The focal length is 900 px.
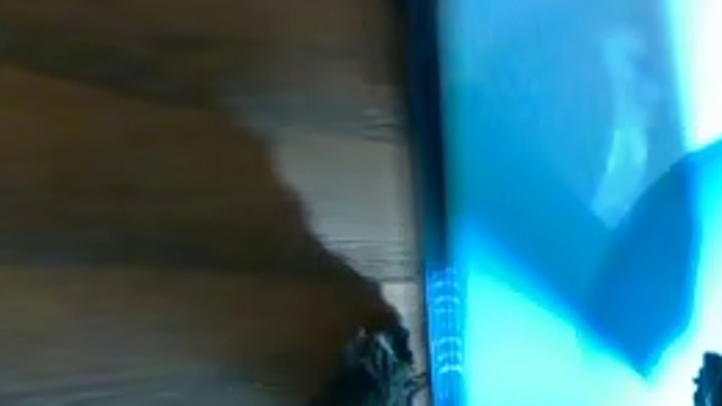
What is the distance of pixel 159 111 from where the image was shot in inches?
3.08

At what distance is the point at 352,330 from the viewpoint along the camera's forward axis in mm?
96

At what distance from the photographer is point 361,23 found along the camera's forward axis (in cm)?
8.0

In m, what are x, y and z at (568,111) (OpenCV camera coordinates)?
(0.019, -0.008, 0.082)

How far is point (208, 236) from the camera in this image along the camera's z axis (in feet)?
0.280

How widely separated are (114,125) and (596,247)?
0.153ft

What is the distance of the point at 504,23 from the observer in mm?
76

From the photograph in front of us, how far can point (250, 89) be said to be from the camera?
0.080 m

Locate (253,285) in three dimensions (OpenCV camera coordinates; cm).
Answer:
(-0.9, 0.7, 8.9)

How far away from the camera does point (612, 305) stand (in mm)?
95

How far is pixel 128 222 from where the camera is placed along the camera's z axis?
82mm

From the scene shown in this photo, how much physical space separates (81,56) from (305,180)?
2.2 cm

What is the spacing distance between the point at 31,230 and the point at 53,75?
0.044 feet

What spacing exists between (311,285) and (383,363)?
1.2cm

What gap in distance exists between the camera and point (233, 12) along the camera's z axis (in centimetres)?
7.6

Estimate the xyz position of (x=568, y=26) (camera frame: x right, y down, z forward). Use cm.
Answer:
(1.8, -1.6, 7.8)

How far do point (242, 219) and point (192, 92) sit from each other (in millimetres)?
13
